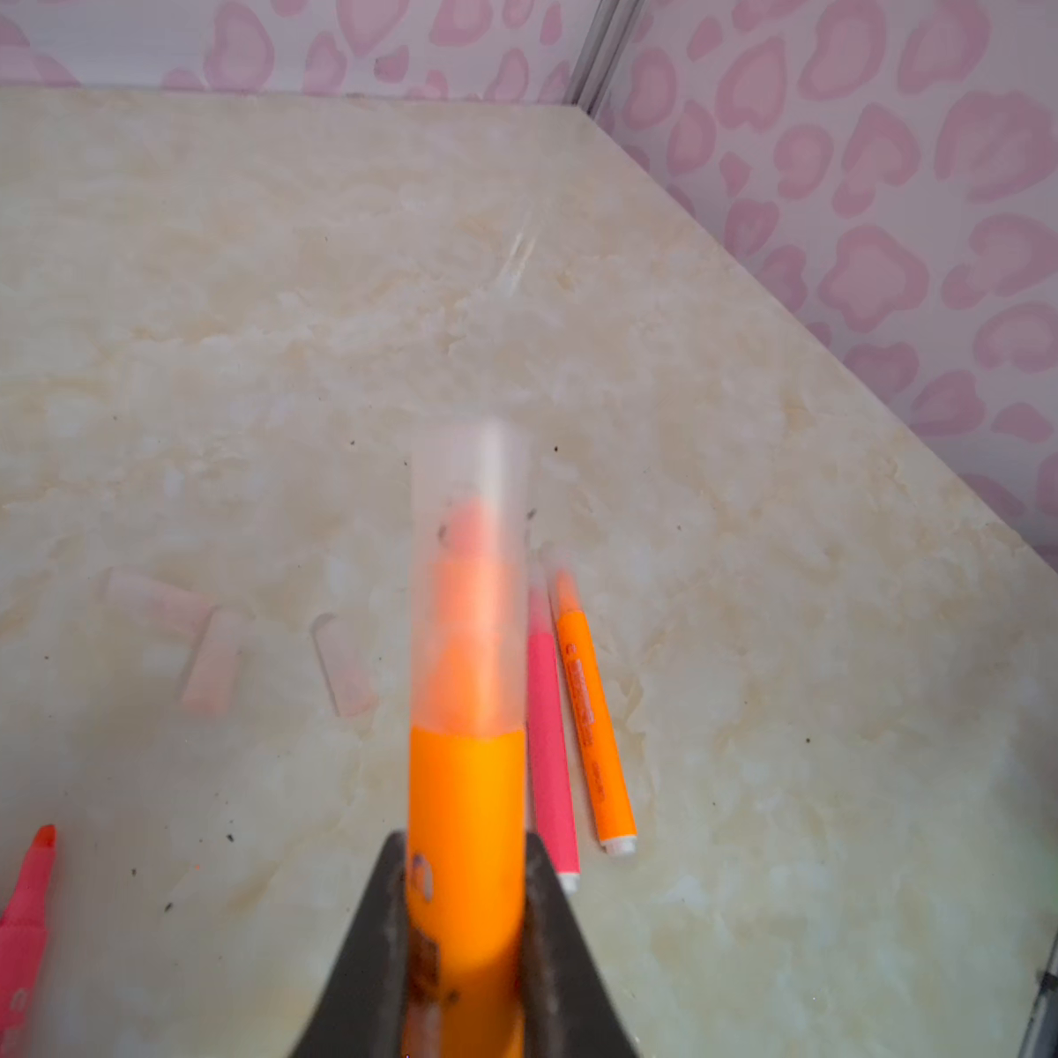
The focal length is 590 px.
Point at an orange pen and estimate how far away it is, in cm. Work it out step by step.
Pixel: (601, 765)
Edge pixels: (554, 547), (622, 854)
Size in the image = √((622 - 554)² + (854 - 547)²) = 314 px
Physical size ≈ 13.9 cm
Depth = focal length × physical size / size in the image = 590 × 13.9 / 314 = 26.1 cm
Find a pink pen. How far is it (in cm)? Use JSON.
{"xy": [548, 762], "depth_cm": 24.7}
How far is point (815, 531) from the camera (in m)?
0.402
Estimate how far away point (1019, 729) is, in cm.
36.4
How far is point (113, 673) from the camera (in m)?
0.222
